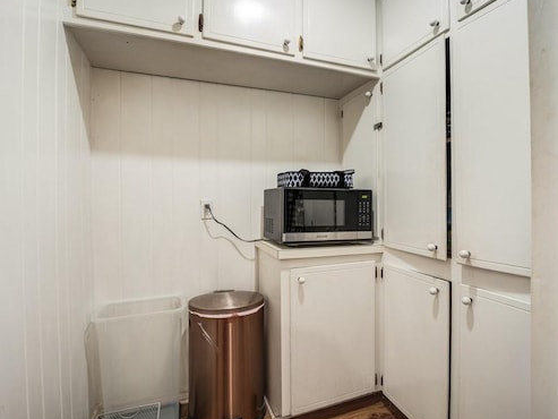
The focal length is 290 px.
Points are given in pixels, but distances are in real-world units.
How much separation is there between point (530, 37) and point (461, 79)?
78 cm

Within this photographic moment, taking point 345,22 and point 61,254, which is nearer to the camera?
point 61,254

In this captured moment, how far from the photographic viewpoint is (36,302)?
889 millimetres

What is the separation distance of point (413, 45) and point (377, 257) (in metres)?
1.06

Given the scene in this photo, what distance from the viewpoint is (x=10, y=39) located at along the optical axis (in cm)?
73

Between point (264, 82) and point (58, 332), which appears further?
point (264, 82)

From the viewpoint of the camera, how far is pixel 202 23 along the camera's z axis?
1289mm

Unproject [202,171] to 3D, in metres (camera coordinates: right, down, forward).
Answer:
(-0.45, -0.22, 1.72)

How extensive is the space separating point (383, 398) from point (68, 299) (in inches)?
65.1

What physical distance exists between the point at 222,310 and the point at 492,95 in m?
1.41

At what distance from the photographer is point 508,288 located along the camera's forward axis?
974 mm

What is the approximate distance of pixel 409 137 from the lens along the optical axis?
136cm

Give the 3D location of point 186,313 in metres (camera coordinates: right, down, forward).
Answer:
(-0.53, 0.59, 1.70)

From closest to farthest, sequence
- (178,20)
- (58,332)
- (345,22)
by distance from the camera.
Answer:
1. (58,332)
2. (178,20)
3. (345,22)

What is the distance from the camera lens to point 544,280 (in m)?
0.42

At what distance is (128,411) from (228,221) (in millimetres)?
1058

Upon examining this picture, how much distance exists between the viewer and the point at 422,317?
1309 millimetres

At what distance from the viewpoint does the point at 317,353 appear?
1462mm

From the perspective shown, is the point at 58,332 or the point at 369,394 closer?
the point at 58,332

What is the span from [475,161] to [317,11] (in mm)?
1082

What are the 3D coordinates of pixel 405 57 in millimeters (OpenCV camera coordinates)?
(620, -742, 1372)

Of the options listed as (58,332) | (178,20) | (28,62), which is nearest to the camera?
(28,62)

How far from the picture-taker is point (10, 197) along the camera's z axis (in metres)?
0.75
